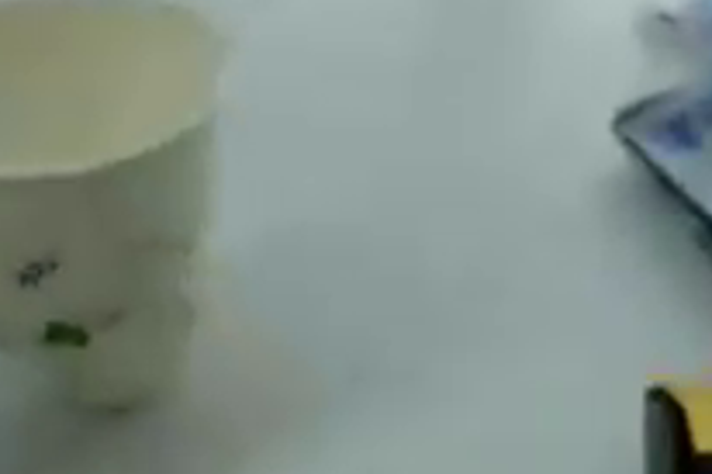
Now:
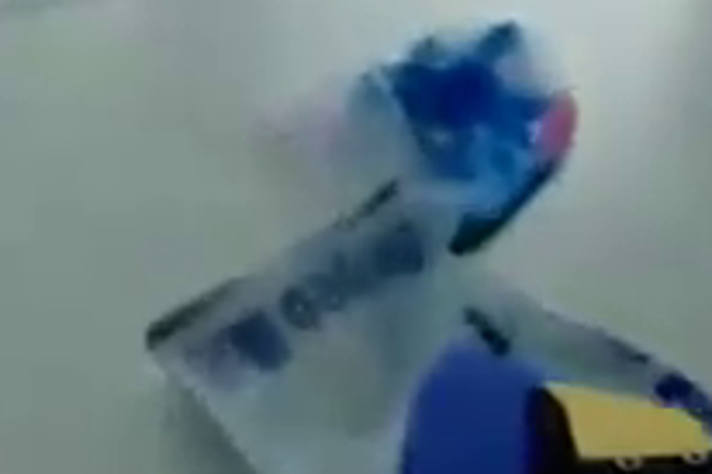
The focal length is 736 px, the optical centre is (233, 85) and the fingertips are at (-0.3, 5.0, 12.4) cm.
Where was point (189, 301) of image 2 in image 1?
[639, 100]
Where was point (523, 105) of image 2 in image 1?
out of view
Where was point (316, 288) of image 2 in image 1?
out of view
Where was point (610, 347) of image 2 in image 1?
out of view
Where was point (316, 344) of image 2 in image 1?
out of view
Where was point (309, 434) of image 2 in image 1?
out of view
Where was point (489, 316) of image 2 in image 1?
out of view
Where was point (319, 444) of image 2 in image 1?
out of view
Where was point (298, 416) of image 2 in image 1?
out of view
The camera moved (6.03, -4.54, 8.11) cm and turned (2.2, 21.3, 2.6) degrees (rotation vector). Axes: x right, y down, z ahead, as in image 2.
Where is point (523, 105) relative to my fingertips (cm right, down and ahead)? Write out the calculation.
Match in image 1: out of view, so can't triangulate
Depth ≈ 32.7 cm
Right of the camera ≈ 13.6 cm
Down from the camera ≈ 0.9 cm
Offset = (right, down, depth) − fingertips = (13.6, 0.9, 32.7) − (-0.3, 5.0, 12.4) = (13.9, -4.1, 20.3) cm
Is that point where the fingertips would close? no
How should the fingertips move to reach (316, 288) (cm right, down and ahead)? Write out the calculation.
Match in image 1: out of view, so can't triangulate
Depth ≈ 19.6 cm
Right of the camera ≈ 2.3 cm
Down from the camera ≈ 5.6 cm
Offset = (right, down, depth) − fingertips = (2.3, 5.6, 19.6) − (-0.3, 5.0, 12.4) = (2.6, 0.6, 7.2) cm
Is that point where the fingertips would close? no
